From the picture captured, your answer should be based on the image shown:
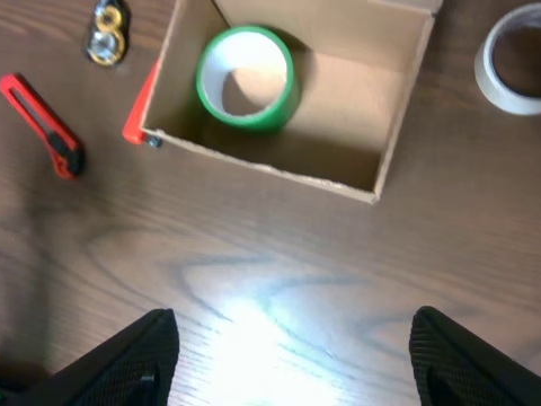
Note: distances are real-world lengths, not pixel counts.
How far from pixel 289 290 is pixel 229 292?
0.061 m

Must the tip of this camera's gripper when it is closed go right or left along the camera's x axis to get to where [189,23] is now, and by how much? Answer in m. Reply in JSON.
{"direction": "left", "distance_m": 0.071}

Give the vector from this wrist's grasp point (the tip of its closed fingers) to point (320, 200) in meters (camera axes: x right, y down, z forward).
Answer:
(0.044, -0.037, 0.260)

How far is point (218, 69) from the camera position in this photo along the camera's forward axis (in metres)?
0.357

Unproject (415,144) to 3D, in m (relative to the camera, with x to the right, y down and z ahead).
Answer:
(0.137, -0.055, 0.338)

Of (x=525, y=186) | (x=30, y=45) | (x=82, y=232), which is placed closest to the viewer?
(x=525, y=186)

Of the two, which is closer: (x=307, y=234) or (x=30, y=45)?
(x=307, y=234)

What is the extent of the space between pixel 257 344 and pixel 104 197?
8.90 inches

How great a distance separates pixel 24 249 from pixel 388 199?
1.320 ft

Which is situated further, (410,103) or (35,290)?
(35,290)

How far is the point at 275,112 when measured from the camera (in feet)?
1.051

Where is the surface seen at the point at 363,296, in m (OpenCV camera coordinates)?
(0.088, 0.088, 0.342)

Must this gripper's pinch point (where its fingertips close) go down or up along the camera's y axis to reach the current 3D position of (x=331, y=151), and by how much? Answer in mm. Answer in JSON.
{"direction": "up", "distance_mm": 84}

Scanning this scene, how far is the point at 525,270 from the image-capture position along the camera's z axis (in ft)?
1.020

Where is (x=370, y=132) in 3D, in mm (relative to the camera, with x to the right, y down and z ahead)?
(96, -67, 345)

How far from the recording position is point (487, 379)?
6.0 cm

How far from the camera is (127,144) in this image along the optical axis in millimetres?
403

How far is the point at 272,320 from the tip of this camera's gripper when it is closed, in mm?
277

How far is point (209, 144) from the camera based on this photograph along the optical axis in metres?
0.380

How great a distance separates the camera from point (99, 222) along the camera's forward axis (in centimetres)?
40.7

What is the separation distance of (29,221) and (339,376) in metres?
0.376

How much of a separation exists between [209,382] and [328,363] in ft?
0.403

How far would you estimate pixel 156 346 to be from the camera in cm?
8.3

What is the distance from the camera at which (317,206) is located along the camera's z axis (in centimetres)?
35.5

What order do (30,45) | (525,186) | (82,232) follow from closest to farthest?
(525,186), (82,232), (30,45)

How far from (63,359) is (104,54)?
0.333m
